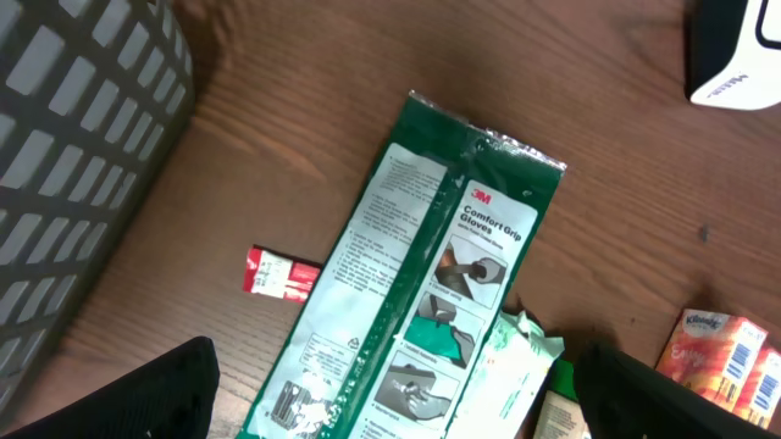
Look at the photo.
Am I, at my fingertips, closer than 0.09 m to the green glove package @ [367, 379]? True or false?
False.
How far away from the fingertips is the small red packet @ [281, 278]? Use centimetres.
22.5
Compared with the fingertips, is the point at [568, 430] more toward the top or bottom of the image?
Bottom.
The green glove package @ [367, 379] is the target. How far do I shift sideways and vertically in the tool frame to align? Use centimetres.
1.8 to the left, 15.5 down
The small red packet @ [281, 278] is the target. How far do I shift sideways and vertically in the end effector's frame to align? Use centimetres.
8.6 to the left, 10.1 down
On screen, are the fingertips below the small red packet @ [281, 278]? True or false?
True.
